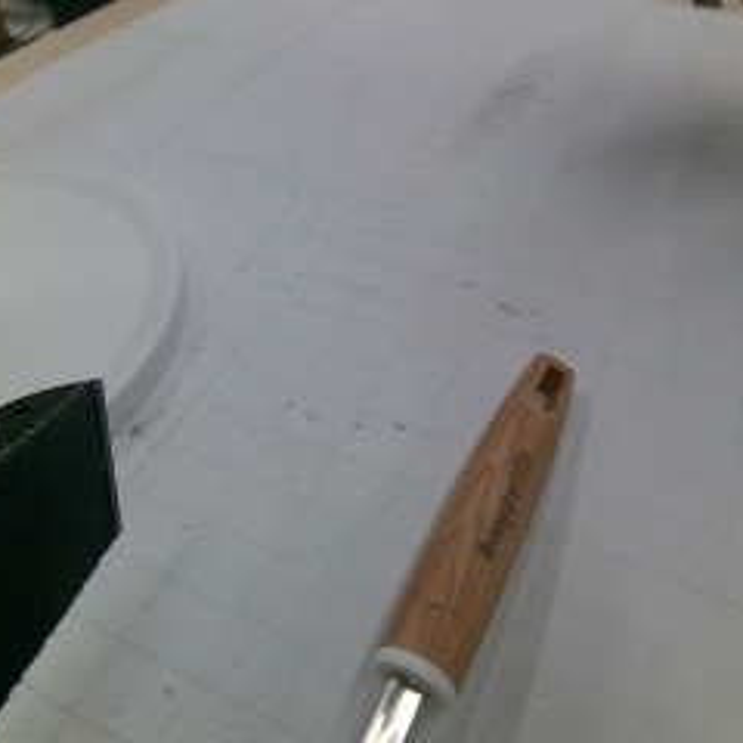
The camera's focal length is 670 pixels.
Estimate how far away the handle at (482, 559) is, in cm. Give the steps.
True span ≈ 2.4 cm
Opposite edges: (430, 537), (513, 573)
Span in pixels = √((513 - 430)² + (573 - 537)²) = 90 px
Distance = focal length · true span / span in pixels = 670 · 2.4 / 90 = 17.9 cm
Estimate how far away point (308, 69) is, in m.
0.436
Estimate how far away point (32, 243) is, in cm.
28.5
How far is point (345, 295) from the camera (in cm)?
27.7
